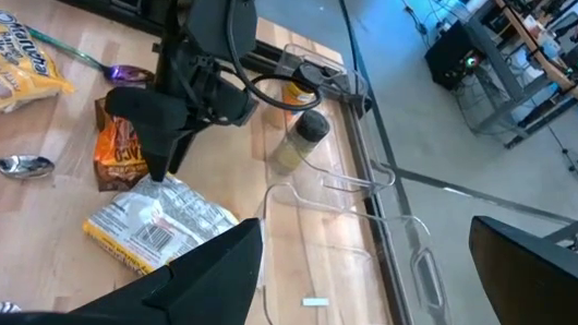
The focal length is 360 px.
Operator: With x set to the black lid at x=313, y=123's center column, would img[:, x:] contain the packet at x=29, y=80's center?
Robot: No.
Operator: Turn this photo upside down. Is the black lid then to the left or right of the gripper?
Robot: Right.
